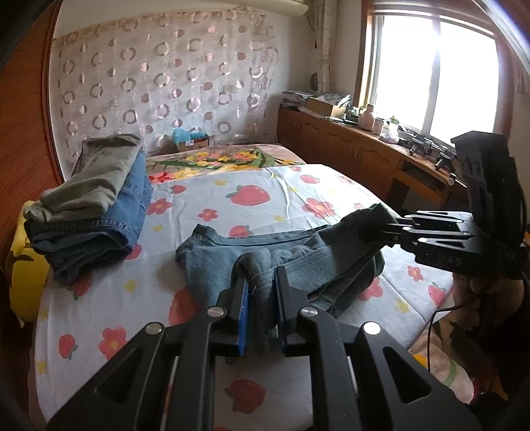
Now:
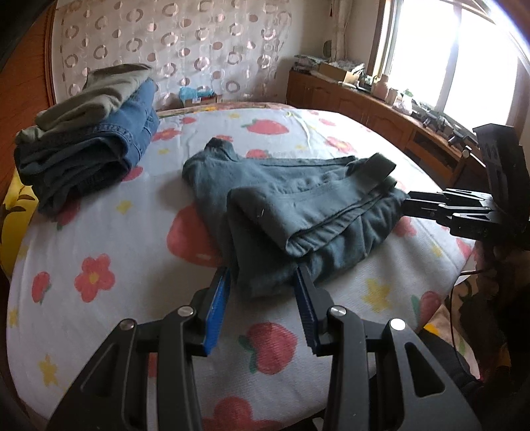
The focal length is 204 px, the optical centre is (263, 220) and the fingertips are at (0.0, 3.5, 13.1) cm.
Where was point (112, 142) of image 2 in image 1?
[113, 235]
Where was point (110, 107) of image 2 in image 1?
[107, 203]
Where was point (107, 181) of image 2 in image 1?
[112, 259]
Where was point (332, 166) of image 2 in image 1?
[305, 239]
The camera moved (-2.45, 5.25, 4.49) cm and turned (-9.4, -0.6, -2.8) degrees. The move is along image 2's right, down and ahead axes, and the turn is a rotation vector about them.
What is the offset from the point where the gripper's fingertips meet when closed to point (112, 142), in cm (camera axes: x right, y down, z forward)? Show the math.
In image 1: (113, 235)
Lens distortion: too large to triangulate
Estimated depth ≈ 14.4 cm
Right of the camera ≈ -14.5 cm
Down from the camera ≈ -7.5 cm
From the fingertips = (right, down, depth) - fingertips = (-14.5, -7.5, 14.4) - (0.0, 3.5, 13.1) = (-14.5, -11.0, 1.3) cm
Is that point where the fingertips would close? no
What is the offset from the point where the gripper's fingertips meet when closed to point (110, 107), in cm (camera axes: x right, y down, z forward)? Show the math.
In image 1: (107, 203)
Lens distortion: too large to triangulate
Estimated depth ≈ 13.3 cm
Right of the camera ≈ -14.9 cm
Down from the camera ≈ -11.0 cm
From the fingertips = (right, down, depth) - fingertips = (-14.9, -11.0, 13.3) - (0.0, 3.5, 13.1) = (-14.9, -14.5, 0.2) cm
Is that point where the fingertips would close? no
